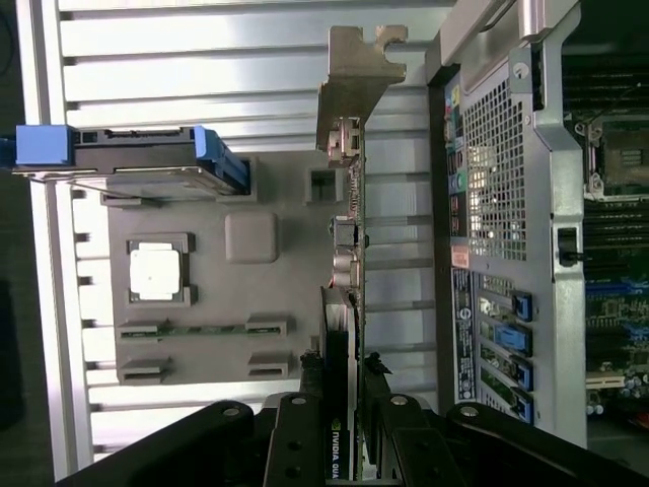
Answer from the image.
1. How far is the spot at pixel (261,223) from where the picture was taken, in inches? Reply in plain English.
That's 8.7in.
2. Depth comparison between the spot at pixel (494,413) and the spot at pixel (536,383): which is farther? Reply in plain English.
The spot at pixel (536,383), I'd say.
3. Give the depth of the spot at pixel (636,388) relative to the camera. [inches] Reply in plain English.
The spot at pixel (636,388) sits about 14.1in away.
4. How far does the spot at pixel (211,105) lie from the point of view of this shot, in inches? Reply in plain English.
About 14.3in.
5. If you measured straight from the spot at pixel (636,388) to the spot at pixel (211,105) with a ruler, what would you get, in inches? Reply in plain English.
Best guess: 18.3in.
